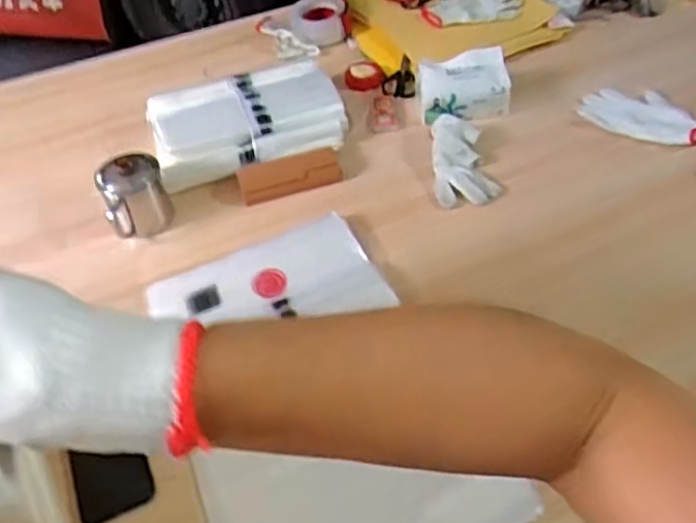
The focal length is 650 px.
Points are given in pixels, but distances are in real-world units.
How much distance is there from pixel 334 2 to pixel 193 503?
957 millimetres

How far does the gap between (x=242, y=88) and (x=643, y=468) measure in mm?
921

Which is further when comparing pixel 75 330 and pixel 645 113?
pixel 645 113

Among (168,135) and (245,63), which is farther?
(245,63)

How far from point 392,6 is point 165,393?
1.202m

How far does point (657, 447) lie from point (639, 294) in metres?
0.840

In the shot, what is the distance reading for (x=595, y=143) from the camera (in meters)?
0.990

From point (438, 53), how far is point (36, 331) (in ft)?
3.572

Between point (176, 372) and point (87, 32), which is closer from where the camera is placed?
point (176, 372)

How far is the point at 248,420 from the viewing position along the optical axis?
24.7 centimetres

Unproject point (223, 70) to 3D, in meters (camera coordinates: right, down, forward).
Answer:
(-0.234, -0.358, 1.224)

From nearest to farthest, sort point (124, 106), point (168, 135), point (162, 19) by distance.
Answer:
point (168, 135)
point (124, 106)
point (162, 19)

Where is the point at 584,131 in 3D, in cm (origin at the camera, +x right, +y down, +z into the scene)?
(36.1, -19.7, 99.2)

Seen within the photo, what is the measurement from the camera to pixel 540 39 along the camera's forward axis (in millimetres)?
1187

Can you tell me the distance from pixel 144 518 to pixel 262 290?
303 mm

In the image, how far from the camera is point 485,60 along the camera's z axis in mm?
1023

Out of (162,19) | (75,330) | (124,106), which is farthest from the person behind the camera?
(162,19)

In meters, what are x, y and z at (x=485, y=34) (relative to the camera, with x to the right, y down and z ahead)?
(0.256, -0.420, 1.208)

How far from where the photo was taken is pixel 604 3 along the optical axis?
3.988ft

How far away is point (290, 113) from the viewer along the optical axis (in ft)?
3.340

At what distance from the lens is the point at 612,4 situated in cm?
121.5

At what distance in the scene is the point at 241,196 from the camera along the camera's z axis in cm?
95.9

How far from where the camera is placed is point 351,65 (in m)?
1.146
